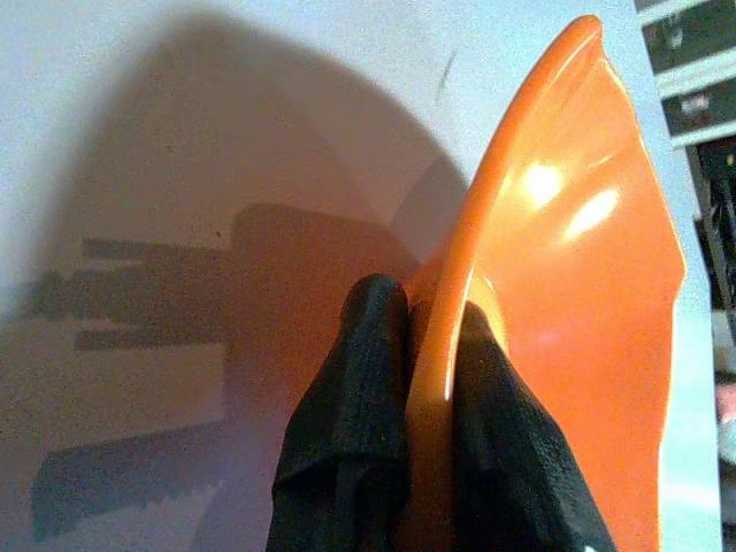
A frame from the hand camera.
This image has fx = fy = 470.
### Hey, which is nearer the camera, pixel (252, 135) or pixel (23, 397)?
pixel (23, 397)

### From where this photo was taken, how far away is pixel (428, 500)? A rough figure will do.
6 centimeters

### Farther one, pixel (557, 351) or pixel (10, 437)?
pixel (557, 351)

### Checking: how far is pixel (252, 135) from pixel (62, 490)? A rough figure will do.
8 centimeters

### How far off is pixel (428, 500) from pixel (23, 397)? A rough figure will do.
6 centimeters

